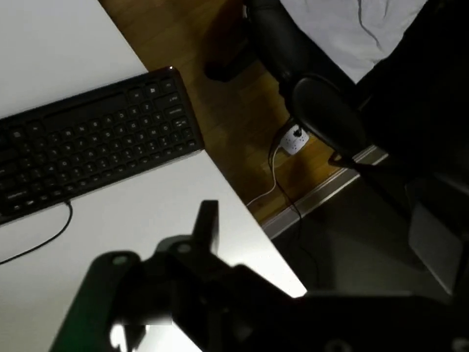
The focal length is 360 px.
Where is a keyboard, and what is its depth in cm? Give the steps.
Position in the image: (22, 163)
Opposite edges: (36, 108), (68, 199)
Apparent size = √((68 - 36)² + (199 - 108)²) = 96 px
Actual size ≈ 13.5 cm
Distance from the camera = focal length · actual size / apparent size = 360 · 13.5 / 96 = 50.6 cm
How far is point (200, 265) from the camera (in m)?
0.11
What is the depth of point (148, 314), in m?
0.11
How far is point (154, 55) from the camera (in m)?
1.22
